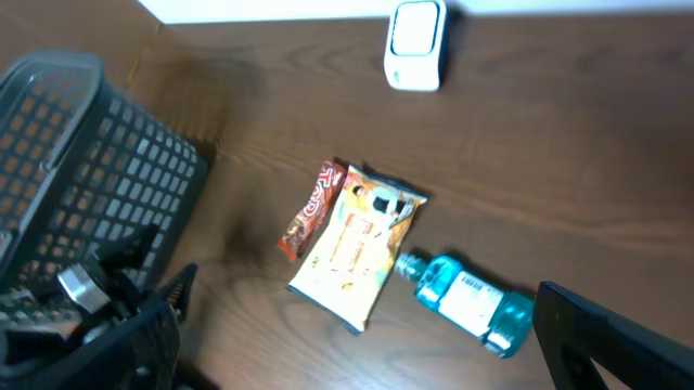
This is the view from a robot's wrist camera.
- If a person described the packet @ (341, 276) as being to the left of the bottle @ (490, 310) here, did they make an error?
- no
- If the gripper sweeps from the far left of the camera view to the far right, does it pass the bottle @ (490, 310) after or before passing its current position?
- after
